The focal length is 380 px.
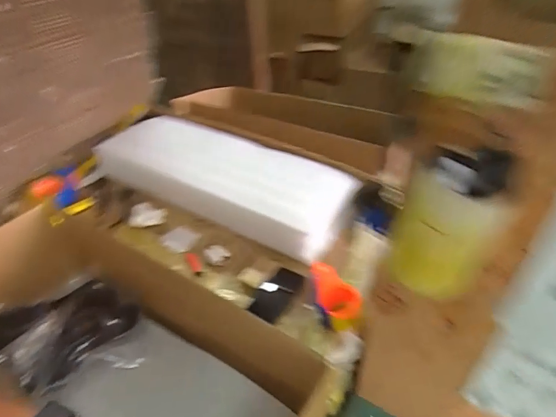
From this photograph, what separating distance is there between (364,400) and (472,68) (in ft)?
2.172

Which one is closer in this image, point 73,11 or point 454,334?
point 454,334

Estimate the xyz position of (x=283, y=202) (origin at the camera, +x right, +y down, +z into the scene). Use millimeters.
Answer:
(14, -16, 954)

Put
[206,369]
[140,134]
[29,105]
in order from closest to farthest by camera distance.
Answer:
[206,369]
[29,105]
[140,134]

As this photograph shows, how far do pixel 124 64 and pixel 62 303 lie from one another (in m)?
0.809

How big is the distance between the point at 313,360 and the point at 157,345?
0.419 metres

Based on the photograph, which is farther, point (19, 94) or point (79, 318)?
point (19, 94)

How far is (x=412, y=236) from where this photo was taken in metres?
0.380

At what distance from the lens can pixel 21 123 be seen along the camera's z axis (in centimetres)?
105.5

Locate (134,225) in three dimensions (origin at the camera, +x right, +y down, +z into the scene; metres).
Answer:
(-0.398, 0.048, 1.055)

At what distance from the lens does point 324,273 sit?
33.34 inches

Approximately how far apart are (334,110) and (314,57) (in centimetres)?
144.9

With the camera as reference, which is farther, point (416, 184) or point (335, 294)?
point (335, 294)

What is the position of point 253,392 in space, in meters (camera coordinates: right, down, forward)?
(-0.049, 0.364, 0.750)

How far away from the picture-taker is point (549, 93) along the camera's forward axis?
31.5cm

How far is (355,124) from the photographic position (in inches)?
52.67

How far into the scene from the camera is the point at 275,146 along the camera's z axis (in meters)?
1.130

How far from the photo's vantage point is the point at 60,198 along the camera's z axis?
3.714 ft

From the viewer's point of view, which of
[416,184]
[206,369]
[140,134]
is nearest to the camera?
[416,184]

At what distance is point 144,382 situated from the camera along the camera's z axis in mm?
790

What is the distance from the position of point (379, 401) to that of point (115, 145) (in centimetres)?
102.5

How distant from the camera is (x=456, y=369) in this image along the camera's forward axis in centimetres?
57.1

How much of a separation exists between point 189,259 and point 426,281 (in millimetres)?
675
